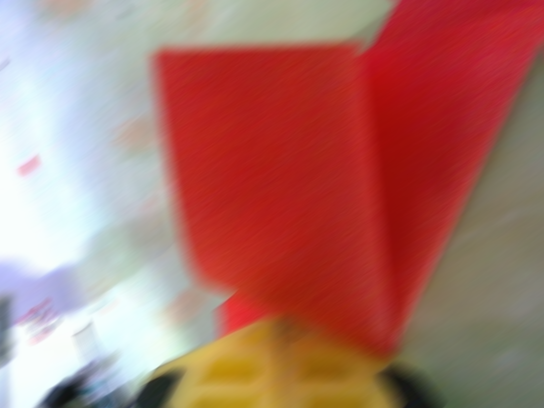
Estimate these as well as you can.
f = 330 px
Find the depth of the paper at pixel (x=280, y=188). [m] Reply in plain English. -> About 0.067 m.
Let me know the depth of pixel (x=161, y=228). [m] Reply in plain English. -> About 0.150 m from the camera.
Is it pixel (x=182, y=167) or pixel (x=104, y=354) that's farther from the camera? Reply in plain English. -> The farther one is pixel (x=104, y=354).
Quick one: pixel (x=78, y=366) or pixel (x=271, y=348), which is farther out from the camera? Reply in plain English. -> My answer is pixel (x=78, y=366).
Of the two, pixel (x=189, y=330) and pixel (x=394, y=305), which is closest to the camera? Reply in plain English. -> Pixel (x=394, y=305), by the look of it.
